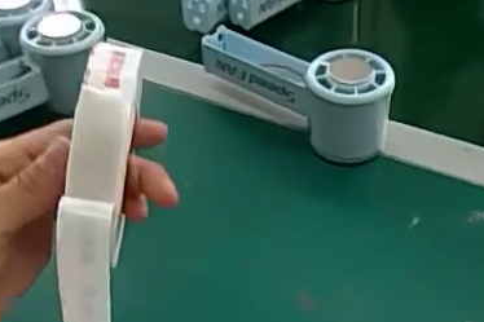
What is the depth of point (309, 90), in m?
0.503
